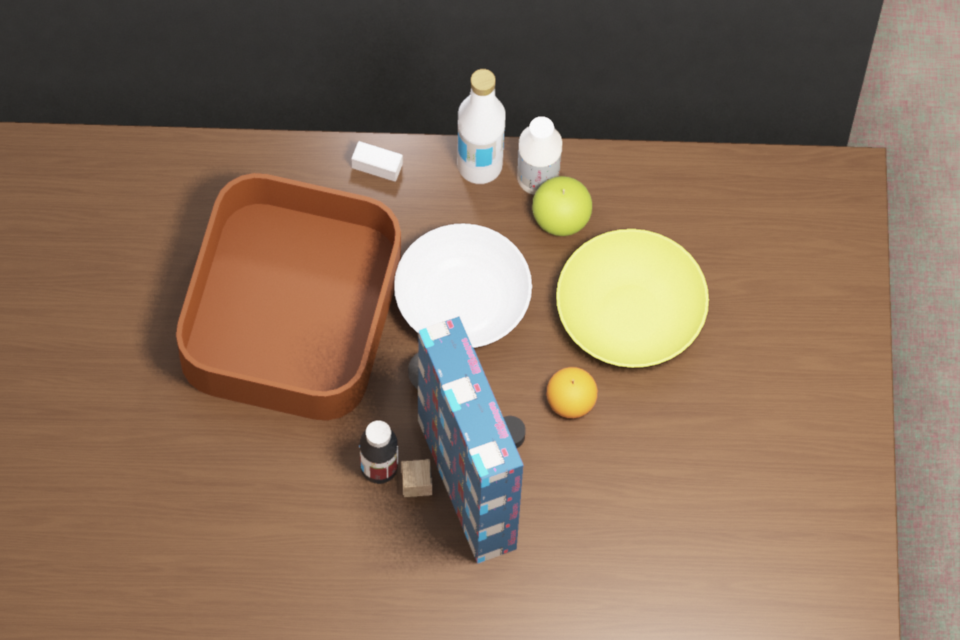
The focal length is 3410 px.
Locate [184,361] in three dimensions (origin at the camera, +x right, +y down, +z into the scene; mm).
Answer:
(-375, 53, 4320)

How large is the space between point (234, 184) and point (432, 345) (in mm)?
456

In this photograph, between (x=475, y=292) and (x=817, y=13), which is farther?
(x=817, y=13)

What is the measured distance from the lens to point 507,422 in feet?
14.22

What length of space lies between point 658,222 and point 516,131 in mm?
630

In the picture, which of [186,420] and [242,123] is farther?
[242,123]

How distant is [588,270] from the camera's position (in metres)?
4.42

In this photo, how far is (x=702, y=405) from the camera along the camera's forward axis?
437.0cm

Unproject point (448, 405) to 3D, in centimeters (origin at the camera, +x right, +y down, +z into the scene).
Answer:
(-3.8, 10.2, 407.1)

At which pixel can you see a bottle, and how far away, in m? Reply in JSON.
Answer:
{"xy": [538, 155], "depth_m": 4.398}

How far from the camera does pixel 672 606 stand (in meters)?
4.26

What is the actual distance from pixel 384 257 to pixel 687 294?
1.305ft

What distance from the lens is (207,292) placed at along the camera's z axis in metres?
4.42

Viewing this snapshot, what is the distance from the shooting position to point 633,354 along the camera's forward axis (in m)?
4.39

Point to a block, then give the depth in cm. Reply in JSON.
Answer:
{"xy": [377, 161], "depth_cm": 447.4}

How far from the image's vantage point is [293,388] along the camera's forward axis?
4284 mm

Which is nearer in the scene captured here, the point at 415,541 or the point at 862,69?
the point at 415,541

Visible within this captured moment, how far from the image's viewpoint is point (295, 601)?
13.943 ft

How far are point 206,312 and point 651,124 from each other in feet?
3.00
